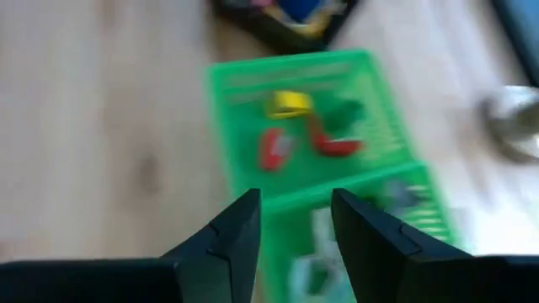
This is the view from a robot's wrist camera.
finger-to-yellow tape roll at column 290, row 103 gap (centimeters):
15.5
